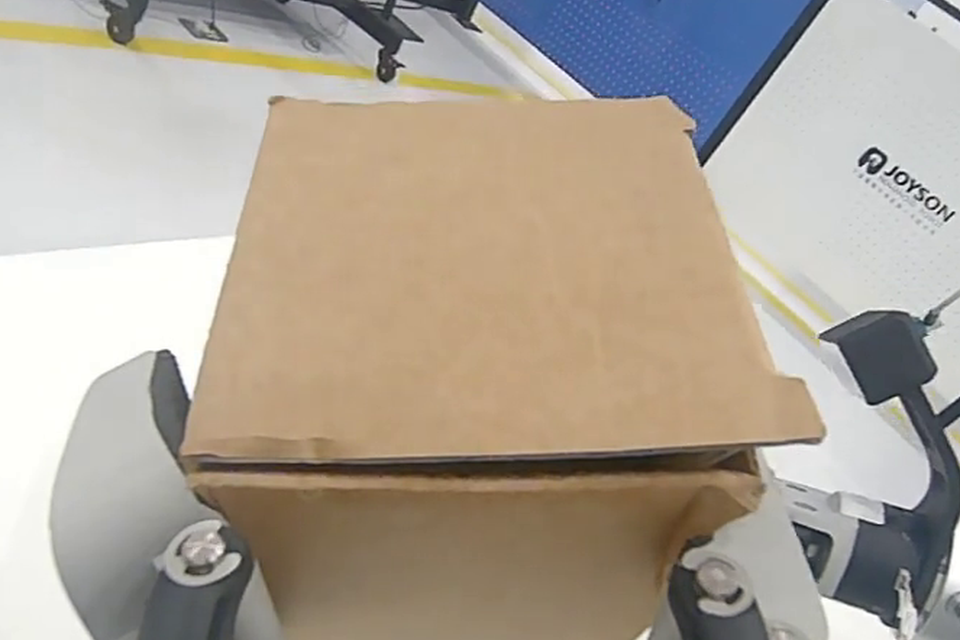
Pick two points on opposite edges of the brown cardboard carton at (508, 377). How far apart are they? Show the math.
True size: about 8.2 cm
Endpoints: (197, 379), (783, 377)
Apparent size = sqrt((783 - 197)^2 + (379 - 377)^2) = 586 px
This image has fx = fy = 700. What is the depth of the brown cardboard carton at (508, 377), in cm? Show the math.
Depth = focal length * true size / apparent size = 700 * 8.2 / 586 = 9.8 cm
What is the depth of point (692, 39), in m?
2.824
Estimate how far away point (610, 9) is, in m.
3.003
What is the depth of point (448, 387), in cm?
9.5
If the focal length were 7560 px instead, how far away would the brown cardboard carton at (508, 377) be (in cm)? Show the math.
Depth = focal length * true size / apparent size = 7560 * 8.2 / 586 = 105.8 cm
